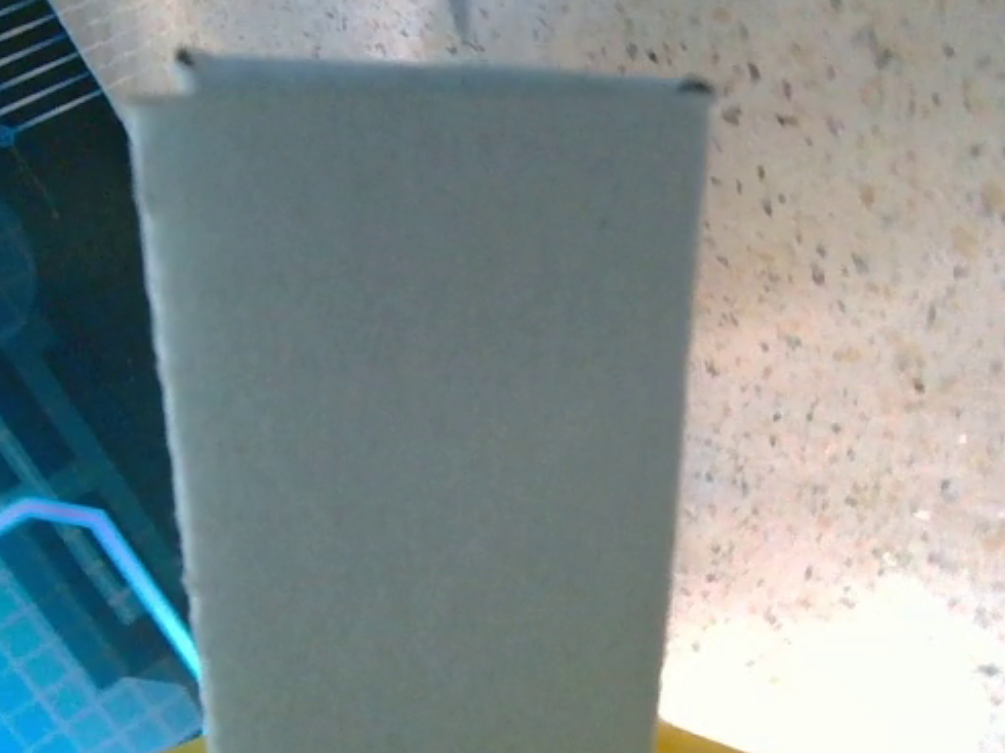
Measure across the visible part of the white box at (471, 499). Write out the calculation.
Actual span: about 3.0 cm
Edge pixels: (177, 488), (673, 508)
Span in the image = sqrt((673 - 177)^2 + (508 - 488)^2) = 496 px
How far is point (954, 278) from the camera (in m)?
0.130
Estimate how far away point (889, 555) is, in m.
0.180
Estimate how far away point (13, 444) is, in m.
0.722
